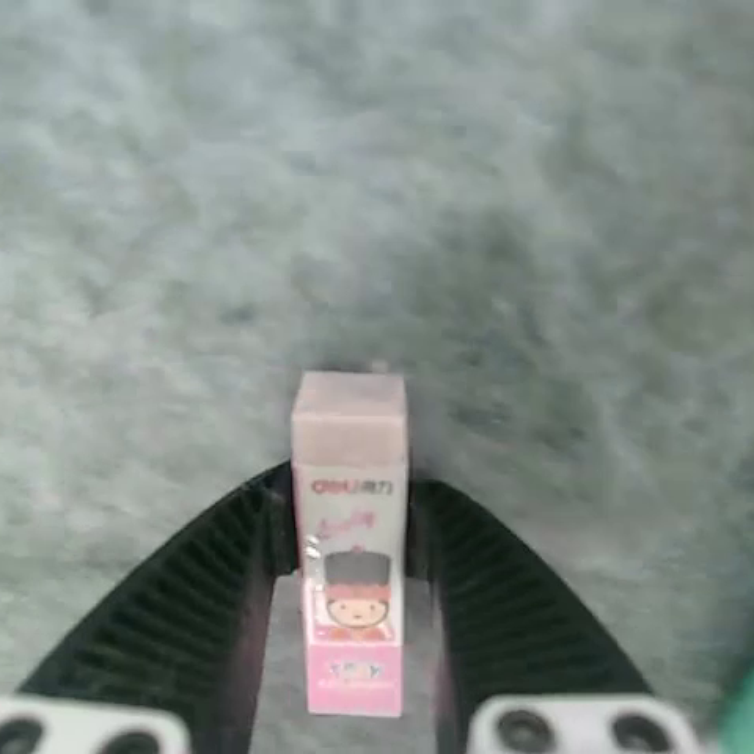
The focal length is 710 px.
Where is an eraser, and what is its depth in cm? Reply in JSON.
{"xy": [351, 417], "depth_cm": 11.3}
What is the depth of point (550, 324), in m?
0.121
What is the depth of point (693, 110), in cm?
10.6
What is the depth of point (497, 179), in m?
0.111
